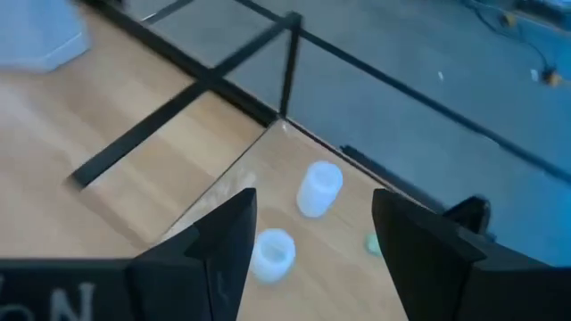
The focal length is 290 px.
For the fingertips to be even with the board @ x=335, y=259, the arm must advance 12.6 cm.
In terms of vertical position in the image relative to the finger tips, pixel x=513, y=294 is further down.
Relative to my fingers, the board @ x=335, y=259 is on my right.
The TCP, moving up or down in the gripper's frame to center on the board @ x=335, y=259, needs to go 12.6 cm down.
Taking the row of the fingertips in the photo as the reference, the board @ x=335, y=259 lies below it.
